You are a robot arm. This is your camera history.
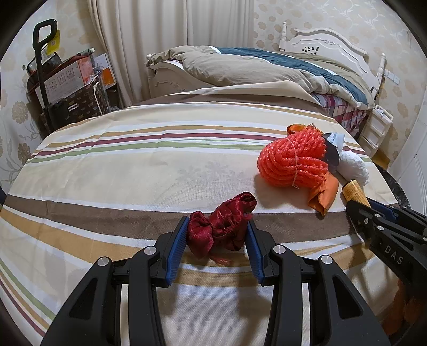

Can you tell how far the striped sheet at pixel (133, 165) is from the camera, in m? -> 0.183
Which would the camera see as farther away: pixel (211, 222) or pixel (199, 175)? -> pixel (199, 175)
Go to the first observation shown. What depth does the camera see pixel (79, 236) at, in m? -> 0.116
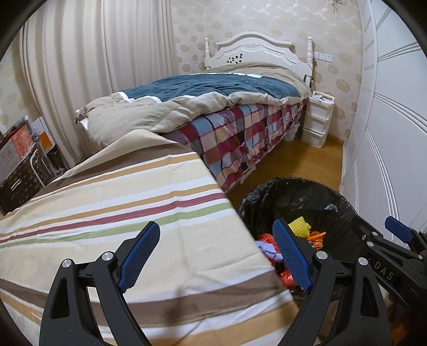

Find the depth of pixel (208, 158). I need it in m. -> 0.565
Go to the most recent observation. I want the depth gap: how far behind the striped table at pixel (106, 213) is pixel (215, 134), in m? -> 0.342
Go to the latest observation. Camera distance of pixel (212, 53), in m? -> 1.976
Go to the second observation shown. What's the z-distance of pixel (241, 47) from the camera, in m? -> 1.650
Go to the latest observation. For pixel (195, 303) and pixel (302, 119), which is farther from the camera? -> pixel (302, 119)
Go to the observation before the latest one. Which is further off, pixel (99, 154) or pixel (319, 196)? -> pixel (99, 154)
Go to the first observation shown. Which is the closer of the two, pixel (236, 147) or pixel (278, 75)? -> pixel (236, 147)
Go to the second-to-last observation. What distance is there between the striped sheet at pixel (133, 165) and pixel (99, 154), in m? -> 0.077
